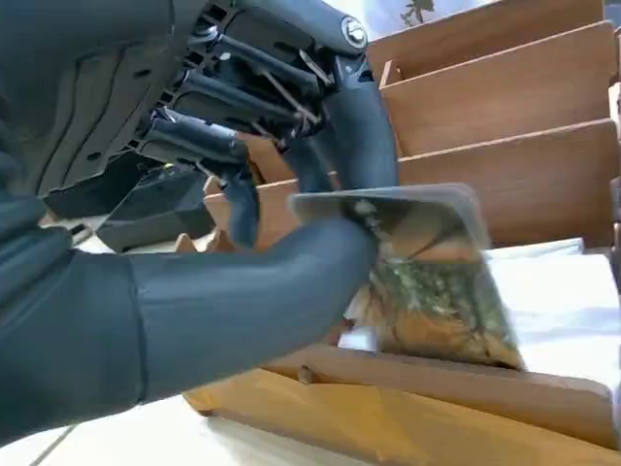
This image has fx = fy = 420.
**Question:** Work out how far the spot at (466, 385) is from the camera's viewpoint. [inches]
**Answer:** Roughly 4.6 inches.

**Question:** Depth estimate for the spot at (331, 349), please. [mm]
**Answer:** I'd say 143 millimeters.

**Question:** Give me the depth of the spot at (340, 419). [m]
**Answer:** Around 0.167 meters.

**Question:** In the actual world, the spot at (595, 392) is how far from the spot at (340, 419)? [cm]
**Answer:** It's about 9.7 centimeters.

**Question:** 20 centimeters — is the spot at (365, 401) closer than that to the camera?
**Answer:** Yes.

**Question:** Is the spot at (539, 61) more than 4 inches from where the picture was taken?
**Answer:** Yes.

